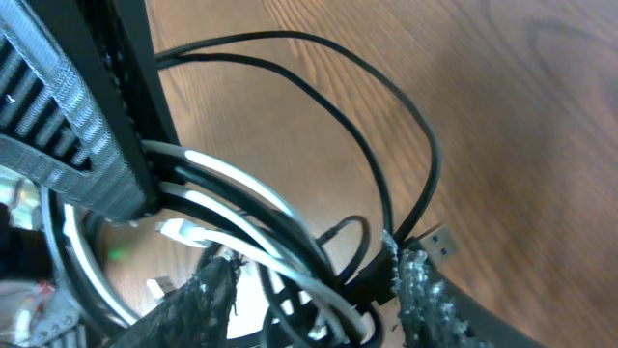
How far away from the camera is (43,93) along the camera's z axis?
71mm

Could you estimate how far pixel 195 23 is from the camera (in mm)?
556

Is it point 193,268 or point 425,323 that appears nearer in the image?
point 425,323

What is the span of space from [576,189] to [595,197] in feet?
0.047

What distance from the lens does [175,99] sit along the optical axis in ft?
1.636

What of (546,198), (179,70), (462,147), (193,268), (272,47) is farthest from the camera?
(179,70)

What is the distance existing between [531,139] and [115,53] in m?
0.367

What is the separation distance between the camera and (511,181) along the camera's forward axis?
31.0cm

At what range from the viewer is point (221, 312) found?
0.279 feet

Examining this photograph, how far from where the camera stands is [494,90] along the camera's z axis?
348 millimetres

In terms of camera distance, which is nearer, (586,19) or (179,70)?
(586,19)

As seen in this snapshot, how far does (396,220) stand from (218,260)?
0.883 ft

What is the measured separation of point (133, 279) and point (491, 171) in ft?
1.439

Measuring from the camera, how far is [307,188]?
0.372 m

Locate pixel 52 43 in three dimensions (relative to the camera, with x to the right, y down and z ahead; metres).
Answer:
(-0.053, -0.027, 0.065)

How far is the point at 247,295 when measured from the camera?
346 millimetres

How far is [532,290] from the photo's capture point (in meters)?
0.272

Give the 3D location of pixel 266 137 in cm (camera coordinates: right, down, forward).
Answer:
(-5.3, -4.6, 41.7)

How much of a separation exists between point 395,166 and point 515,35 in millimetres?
214

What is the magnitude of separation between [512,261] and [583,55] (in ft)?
0.785

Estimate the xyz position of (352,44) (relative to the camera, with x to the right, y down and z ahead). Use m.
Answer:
(0.065, -0.176, 0.432)

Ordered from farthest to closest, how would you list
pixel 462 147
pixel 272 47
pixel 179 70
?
1. pixel 179 70
2. pixel 272 47
3. pixel 462 147

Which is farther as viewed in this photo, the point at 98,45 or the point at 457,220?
the point at 457,220
